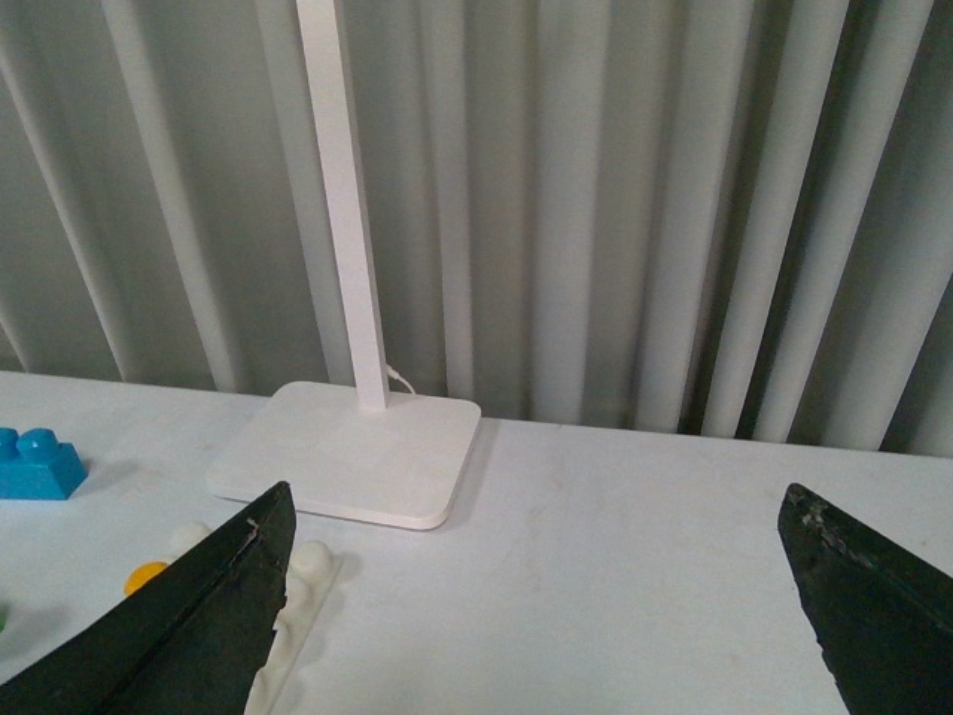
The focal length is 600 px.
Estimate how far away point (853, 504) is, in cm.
47.4
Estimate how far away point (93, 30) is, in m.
0.516
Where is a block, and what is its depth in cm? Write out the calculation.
Pixel: (40, 468)
Edges: (43, 429), (43, 499)
Apparent span = 499 − 429 = 70 px
Actual span ≈ 5.9 cm
Depth = focal length × actual span / apparent span = 600 × 5.9 / 70 = 50.6 cm
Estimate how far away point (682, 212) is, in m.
0.497
